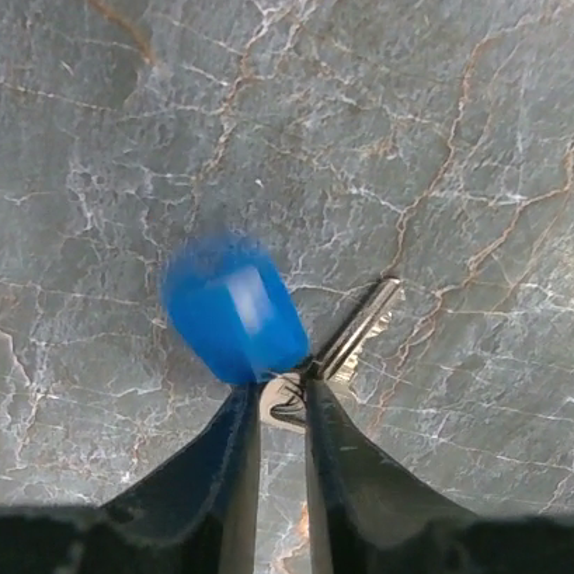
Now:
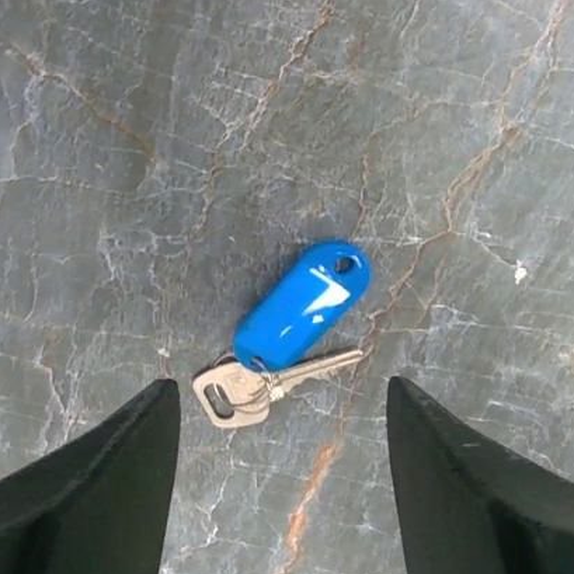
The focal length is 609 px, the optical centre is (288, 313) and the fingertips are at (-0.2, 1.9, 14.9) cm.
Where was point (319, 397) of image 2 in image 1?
[356, 384]
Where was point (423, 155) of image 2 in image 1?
[553, 77]
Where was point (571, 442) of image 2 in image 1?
out of view
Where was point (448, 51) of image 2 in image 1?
out of view
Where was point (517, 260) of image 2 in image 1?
out of view
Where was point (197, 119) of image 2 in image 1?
[218, 1]
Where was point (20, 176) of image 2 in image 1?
out of view
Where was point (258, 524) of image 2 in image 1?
[266, 509]
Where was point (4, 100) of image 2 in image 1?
out of view
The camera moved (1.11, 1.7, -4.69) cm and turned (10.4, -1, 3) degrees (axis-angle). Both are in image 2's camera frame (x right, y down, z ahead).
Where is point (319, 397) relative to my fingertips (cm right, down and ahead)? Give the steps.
Match in image 1: (356, 384)
Lens distortion: small
Without the rotation = (356, 384) rotated by (-10.4, 1, -3) degrees = (376, 496)
Parallax in y = 496 - 397 = 99 px
Pixels from centre = 496 - 313 = 183 px
Depth = (focal length * move down - pixels from centre * move ahead) / parallax = (609 * 1.7 - 183 * (-4.69)) / 99 = (1035.3 - (-858.27)) / 99 = 1893.57 / 99 = 19.1 cm
Right of the camera = (x - centre x) * depth / focal length = (319 - 288) * 19.1 / 609 = 1.0 cm
Down from the camera = (y - centre y) * depth / focal length = (397 - 313) * 19.1 / 609 = 2.6 cm
From the fingertips = (right, down, depth) - fingertips = (1.0, 2.6, 19.1) - (-0.2, 1.9, 14.9) = (1.2, 0.7, 4.2) cm
Would the fingertips close on that exact spot? no
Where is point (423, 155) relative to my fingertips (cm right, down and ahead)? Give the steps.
Match in image 1: (553, 77)
Lens distortion: small
Without the rotation = (553, 77) rotated by (-10.4, 1, -3) degrees = (542, 183)
Parallax in x = 542 - 423 = 119 px
Pixels from centre = 542 - 288 = 254 px
Depth = (focal length * move right - pixels from centre * move ahead) / parallax = (609 * 1.11 - 254 * (-4.69)) / 119 = (675.99 - (-1191.26)) / 119 = 1867.25 / 119 = 15.7 cm
Right of the camera = (x - centre x) * depth / focal length = (423 - 288) * 15.7 / 609 = 3.5 cm
Down from the camera = (y - centre y) * depth / focal length = (155 - 313) * 15.7 / 609 = -4.1 cm
From the fingertips = (right, down, depth) - fingertips = (3.5, -4.1, 15.7) - (-0.2, 1.9, 14.9) = (3.7, -6.0, 0.8) cm
Would the fingertips close on that exact spot? no
